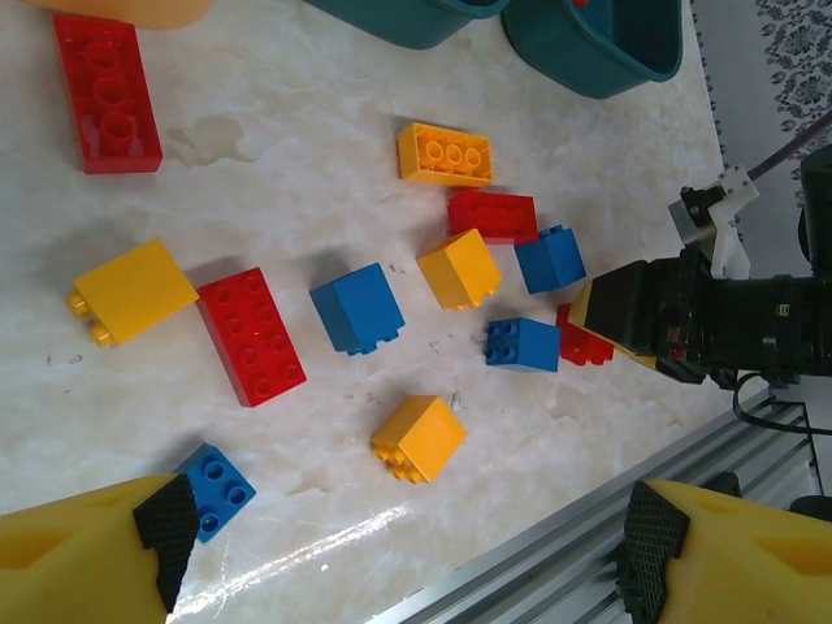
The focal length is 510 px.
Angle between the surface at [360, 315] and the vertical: 88°
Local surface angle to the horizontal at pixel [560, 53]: 78°
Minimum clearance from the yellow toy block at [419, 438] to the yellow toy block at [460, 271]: 6.1 centimeters
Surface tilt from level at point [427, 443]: 1°
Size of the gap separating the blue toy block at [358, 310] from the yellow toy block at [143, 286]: 6.6 centimeters
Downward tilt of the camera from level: 55°
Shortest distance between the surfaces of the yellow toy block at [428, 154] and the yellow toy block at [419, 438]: 13.5 centimeters
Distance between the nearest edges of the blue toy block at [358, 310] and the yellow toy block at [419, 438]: 4.1 centimeters
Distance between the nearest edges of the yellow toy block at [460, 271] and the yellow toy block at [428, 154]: 3.6 centimeters
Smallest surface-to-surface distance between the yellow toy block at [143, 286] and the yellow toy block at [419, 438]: 12.5 centimeters
